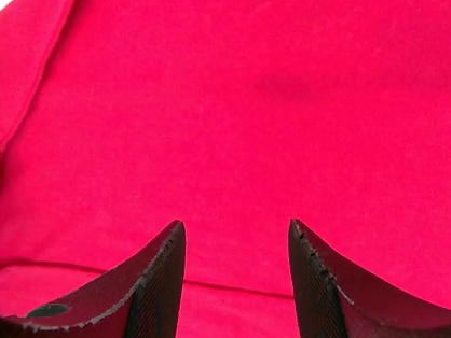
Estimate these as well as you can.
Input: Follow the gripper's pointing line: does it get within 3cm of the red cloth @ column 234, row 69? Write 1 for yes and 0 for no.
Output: 1
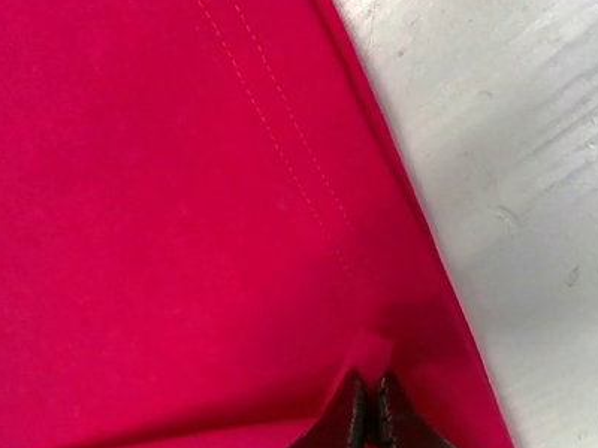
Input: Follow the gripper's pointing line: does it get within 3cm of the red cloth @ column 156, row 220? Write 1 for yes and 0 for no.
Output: 0
